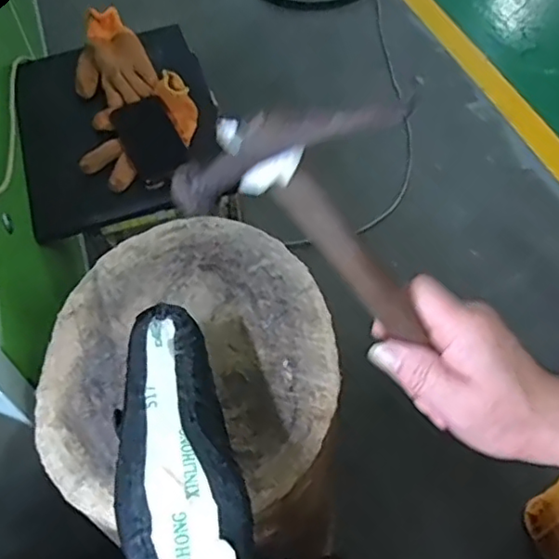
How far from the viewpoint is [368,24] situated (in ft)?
6.333

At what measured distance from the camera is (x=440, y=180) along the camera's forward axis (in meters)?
1.517

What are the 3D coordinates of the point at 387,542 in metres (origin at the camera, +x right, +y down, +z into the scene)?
(0.188, 0.458, 1.077)

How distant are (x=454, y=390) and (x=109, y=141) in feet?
2.294

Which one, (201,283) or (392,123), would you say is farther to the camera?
(392,123)

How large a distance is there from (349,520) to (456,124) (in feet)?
3.408

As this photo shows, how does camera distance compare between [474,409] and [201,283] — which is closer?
[474,409]

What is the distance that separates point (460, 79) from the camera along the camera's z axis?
1720 mm

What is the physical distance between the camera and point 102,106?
0.979 metres

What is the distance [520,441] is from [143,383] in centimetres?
26.4

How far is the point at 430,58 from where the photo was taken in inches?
70.81

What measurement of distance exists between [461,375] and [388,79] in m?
1.606

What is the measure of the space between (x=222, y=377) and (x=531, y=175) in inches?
48.31

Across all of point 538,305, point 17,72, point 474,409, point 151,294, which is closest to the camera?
point 474,409

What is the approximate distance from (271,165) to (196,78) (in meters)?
0.790

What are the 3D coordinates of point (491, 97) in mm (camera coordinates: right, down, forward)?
(582, -500, 1692)

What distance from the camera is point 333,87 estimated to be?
2.099 meters

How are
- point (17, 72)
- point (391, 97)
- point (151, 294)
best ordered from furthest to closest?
point (391, 97) > point (17, 72) > point (151, 294)

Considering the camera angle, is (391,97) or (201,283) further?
(391,97)

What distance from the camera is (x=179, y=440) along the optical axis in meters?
0.423

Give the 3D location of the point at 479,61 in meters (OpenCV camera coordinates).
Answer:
(0.573, -0.624, 1.768)

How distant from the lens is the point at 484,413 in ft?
1.153

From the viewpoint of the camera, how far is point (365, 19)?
1936 mm
